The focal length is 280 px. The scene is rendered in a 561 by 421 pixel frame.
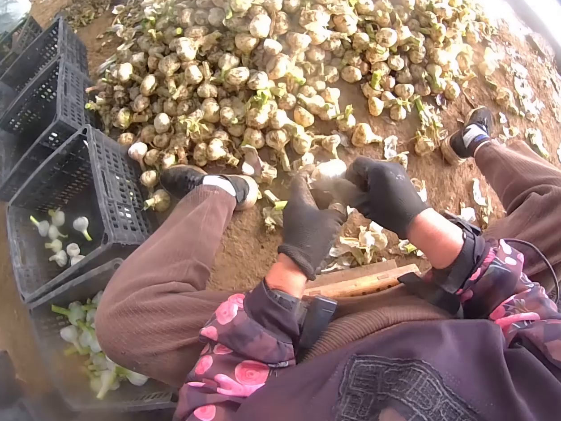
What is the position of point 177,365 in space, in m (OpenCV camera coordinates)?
(-0.141, 0.203, 0.307)

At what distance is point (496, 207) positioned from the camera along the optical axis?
0.607m

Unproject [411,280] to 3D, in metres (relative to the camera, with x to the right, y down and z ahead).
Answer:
(0.189, 0.103, 0.359)

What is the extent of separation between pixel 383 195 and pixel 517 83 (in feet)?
2.795

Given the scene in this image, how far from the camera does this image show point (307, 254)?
0.314m

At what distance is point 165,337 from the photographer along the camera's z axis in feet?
1.032

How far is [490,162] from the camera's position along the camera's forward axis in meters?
0.473

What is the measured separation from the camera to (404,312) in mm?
295

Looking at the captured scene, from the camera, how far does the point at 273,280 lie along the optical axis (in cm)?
31.6

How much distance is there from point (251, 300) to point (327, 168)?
19.9 cm

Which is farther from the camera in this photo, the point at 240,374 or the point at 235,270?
the point at 235,270

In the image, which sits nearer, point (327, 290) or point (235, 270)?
point (327, 290)

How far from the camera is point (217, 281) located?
25.42 inches

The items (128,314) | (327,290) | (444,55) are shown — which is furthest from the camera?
(444,55)

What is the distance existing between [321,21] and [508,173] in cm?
53.6

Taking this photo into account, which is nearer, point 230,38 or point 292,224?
point 292,224

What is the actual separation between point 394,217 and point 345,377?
19.8cm

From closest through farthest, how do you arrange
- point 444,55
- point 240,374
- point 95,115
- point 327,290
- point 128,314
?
1. point 240,374
2. point 128,314
3. point 327,290
4. point 444,55
5. point 95,115

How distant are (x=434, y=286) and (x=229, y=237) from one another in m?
0.474

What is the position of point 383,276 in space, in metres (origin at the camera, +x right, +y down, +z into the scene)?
(0.192, 0.125, 0.482)

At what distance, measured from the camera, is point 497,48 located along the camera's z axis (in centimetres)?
62.4

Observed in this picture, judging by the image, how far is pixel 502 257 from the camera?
25.6 cm

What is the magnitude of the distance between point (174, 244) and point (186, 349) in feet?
0.594
